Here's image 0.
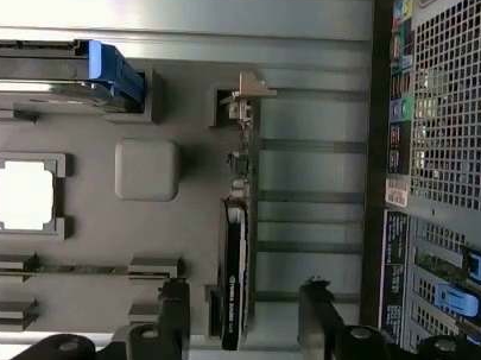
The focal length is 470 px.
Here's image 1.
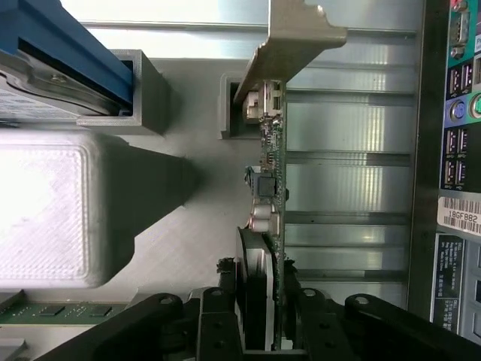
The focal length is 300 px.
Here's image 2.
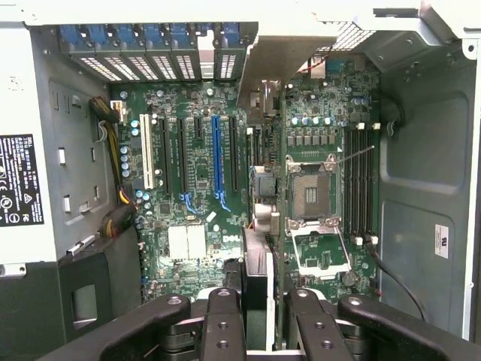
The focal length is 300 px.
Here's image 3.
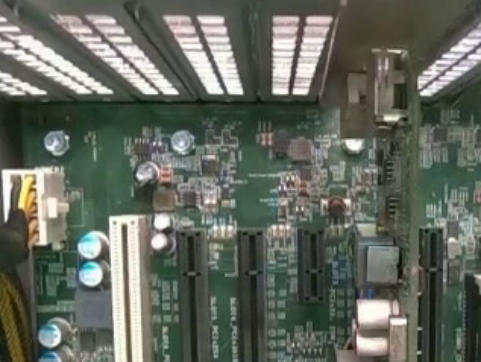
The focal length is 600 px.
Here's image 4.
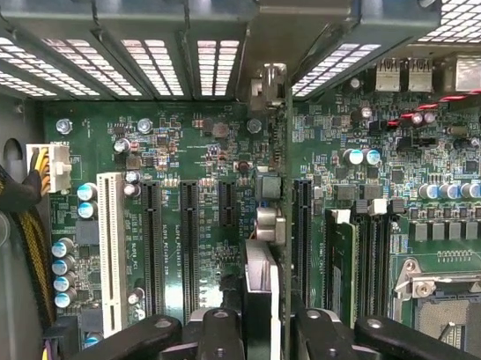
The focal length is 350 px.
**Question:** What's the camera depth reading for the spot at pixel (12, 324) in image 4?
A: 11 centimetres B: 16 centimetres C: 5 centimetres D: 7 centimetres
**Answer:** B

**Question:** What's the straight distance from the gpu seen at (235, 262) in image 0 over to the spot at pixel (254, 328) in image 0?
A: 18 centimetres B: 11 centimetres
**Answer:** B

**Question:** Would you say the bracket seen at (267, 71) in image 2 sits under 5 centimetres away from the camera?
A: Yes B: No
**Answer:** B

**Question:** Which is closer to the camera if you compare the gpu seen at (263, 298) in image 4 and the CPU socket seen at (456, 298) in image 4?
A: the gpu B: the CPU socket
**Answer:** A

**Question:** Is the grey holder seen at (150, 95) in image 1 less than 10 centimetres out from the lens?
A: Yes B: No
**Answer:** B

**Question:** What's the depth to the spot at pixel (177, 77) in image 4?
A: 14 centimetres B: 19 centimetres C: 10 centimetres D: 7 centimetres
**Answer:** A

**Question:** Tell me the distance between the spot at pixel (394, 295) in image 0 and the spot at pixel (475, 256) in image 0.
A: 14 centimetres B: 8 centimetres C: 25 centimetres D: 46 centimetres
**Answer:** A

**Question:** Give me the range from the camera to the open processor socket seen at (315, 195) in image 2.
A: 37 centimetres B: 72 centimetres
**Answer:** A

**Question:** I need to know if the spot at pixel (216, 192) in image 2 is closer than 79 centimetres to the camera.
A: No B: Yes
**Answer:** B

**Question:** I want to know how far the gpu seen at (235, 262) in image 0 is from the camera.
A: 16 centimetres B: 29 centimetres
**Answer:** B

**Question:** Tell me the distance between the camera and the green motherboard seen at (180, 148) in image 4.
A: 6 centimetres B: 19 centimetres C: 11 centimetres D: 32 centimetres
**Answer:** B

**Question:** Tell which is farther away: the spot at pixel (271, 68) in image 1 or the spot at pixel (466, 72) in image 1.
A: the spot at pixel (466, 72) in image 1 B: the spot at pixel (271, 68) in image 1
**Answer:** A

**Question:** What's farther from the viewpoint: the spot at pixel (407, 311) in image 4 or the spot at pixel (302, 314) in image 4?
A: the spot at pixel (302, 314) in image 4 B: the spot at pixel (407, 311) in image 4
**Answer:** B

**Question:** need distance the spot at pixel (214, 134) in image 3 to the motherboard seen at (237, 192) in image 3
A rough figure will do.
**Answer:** 2 centimetres

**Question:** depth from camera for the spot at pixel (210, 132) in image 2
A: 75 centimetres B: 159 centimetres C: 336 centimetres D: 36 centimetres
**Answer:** D

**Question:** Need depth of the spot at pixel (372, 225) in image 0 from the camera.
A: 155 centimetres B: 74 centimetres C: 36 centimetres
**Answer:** C

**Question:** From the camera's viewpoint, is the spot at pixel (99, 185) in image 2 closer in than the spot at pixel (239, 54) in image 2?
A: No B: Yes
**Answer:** A

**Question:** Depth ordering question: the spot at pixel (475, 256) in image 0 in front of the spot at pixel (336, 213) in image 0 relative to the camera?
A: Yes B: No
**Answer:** A

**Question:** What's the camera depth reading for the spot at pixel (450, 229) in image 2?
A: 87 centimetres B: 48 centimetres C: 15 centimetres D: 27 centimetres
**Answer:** D

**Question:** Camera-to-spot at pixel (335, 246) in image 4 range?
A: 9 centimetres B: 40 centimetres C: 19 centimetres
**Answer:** C

